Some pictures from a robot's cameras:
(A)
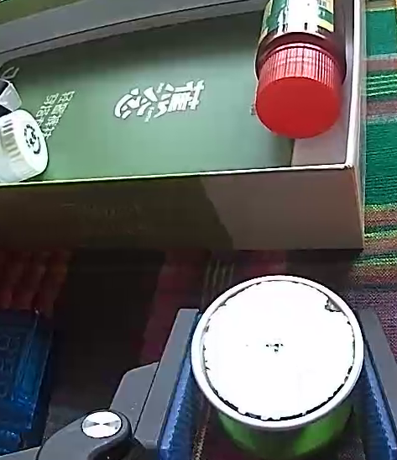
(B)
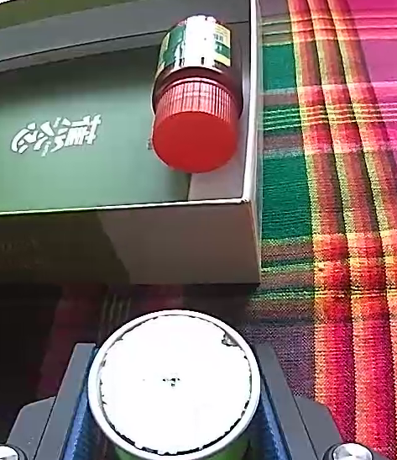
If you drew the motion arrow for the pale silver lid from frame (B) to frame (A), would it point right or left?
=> right
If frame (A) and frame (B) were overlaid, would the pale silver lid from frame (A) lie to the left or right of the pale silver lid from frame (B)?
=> right
